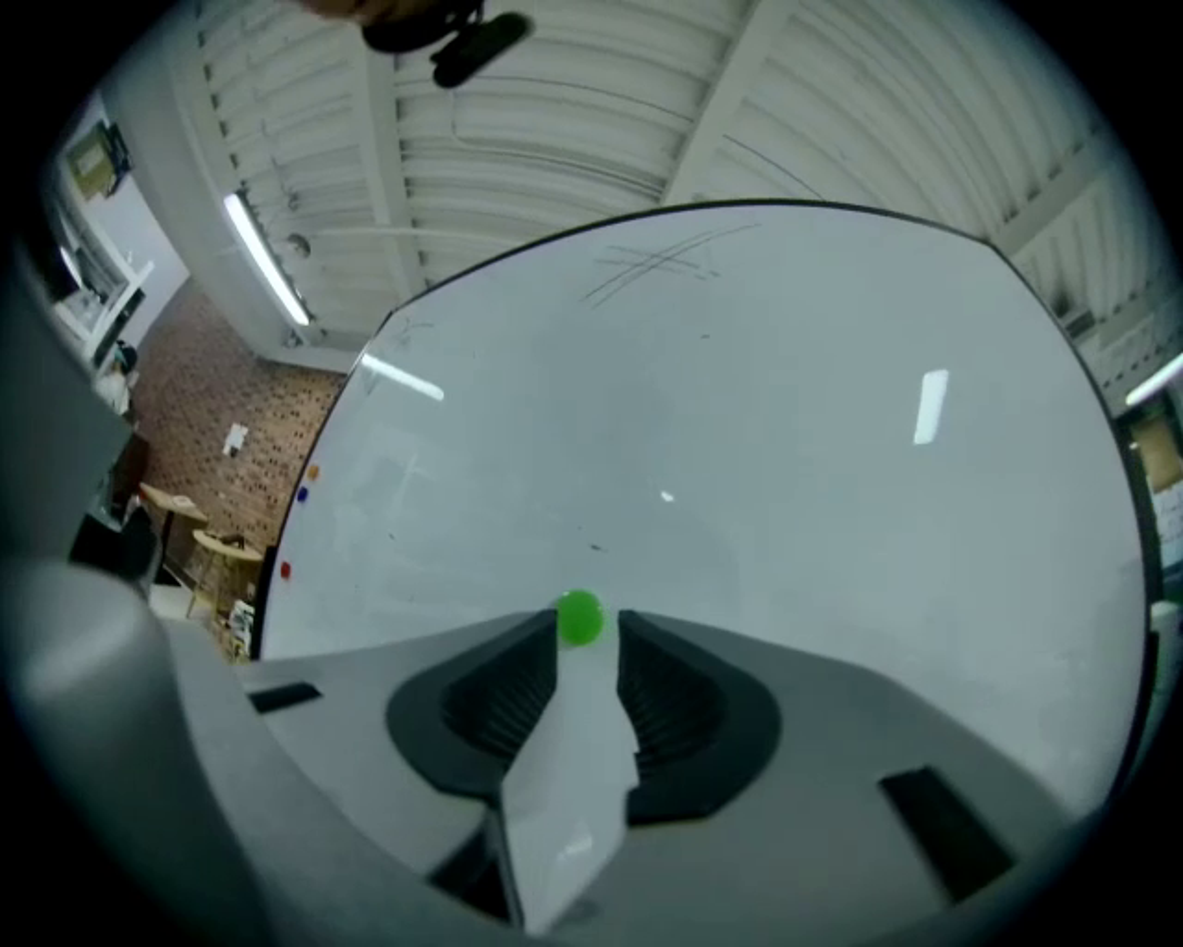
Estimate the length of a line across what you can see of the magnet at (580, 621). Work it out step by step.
True size ~ 3.0 cm
Opposite edges: (580, 590), (580, 646)
Size in the image = 646 - 590 = 56 px
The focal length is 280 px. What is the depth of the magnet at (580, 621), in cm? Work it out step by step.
Distance from the camera = focal length * true size / size in the image = 280 * 3.0 / 56 = 15.0 cm
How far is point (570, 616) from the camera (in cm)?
13.9
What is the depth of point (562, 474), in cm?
18.7
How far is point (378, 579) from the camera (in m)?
0.211
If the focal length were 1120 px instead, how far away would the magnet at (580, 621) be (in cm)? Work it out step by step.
Distance from the camera = focal length * true size / size in the image = 1120 * 3.0 / 56 = 60.0 cm
